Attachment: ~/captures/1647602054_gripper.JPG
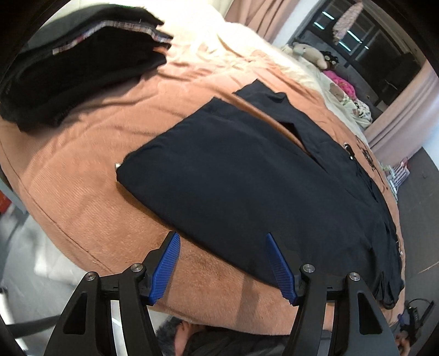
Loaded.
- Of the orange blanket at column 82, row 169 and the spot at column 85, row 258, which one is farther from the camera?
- the orange blanket at column 82, row 169
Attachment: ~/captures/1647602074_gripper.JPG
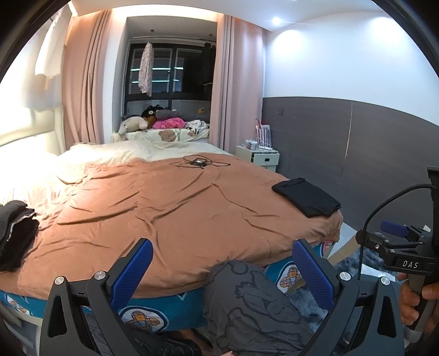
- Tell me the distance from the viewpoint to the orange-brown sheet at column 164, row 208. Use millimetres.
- roughly 574 mm
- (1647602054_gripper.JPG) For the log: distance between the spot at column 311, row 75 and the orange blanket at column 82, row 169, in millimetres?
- roughly 1281 mm
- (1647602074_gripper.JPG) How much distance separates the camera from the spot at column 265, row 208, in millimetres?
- roughly 622 mm
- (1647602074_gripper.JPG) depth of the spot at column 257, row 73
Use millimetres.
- roughly 1737 mm
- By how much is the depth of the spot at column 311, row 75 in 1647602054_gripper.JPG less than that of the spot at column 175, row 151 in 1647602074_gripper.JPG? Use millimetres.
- 575 mm
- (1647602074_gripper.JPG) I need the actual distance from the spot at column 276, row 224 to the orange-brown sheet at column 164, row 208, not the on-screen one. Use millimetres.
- roughly 385 mm
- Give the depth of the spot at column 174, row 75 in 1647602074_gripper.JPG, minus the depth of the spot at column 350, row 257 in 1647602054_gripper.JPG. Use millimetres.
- 1977 mm
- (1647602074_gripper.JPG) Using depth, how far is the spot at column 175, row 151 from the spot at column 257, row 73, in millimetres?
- roughly 1449 mm
